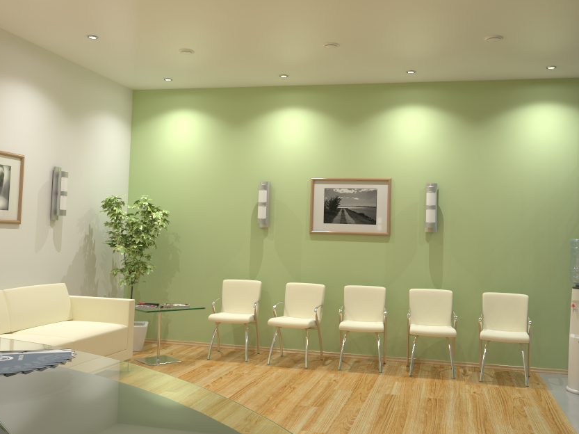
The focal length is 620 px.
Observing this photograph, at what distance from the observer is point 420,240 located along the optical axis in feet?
24.0

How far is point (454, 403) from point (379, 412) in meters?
0.81

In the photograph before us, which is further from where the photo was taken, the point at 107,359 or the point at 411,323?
the point at 411,323

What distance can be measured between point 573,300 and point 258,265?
3.67m

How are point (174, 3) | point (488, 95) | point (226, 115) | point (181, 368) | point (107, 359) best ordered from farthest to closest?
point (226, 115)
point (488, 95)
point (181, 368)
point (174, 3)
point (107, 359)

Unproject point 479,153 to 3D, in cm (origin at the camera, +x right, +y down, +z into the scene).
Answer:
(224, -75, 716)

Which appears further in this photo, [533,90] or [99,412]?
[533,90]

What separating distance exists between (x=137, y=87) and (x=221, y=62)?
187 cm

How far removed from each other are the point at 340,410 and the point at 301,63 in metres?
3.68

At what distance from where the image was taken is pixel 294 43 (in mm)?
6062

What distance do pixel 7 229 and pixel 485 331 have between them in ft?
16.3

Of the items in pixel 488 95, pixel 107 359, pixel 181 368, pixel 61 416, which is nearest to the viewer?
pixel 61 416

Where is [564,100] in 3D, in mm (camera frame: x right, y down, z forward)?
(3147, -1334, 6946)

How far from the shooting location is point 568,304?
22.5 ft

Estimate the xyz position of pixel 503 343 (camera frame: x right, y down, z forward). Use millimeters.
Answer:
(2449, 1442, 7029)

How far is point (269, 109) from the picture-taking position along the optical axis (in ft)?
25.8

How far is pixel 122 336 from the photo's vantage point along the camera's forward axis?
6.25 metres

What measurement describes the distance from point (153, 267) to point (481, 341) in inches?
166

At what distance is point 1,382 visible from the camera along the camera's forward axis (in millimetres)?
1298

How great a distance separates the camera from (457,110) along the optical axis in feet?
23.8

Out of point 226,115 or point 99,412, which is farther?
point 226,115

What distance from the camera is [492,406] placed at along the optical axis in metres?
5.45

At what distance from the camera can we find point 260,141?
7873mm
